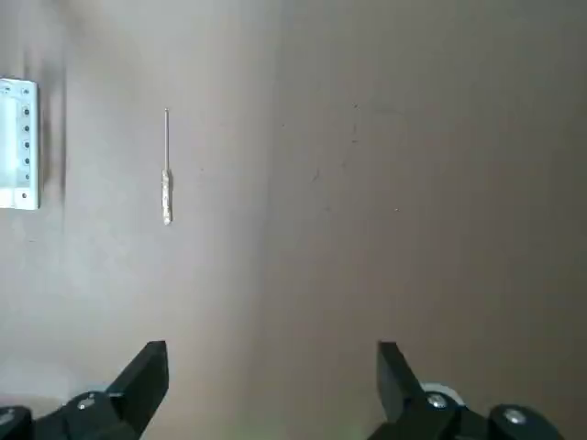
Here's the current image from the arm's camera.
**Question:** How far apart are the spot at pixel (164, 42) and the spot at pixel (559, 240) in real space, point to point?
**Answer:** 28.6 in

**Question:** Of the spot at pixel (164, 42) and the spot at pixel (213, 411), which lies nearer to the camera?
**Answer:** the spot at pixel (164, 42)

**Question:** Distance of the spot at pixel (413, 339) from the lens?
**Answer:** 24.5 in

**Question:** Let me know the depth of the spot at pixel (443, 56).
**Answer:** 21.8 in

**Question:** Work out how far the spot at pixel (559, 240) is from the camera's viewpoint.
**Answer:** 23.0 in

